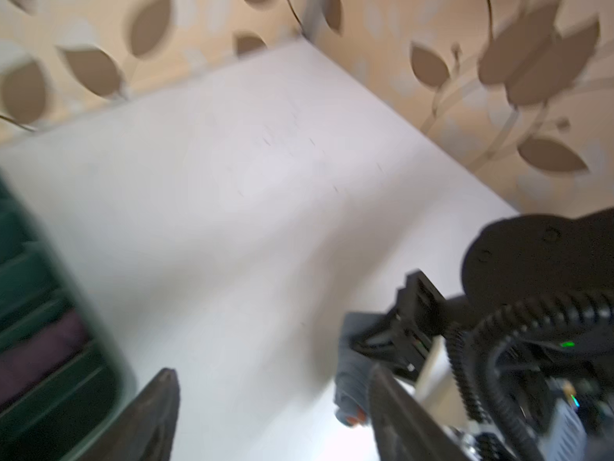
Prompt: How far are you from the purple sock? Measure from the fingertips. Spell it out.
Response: Two hundred seventy-nine millimetres

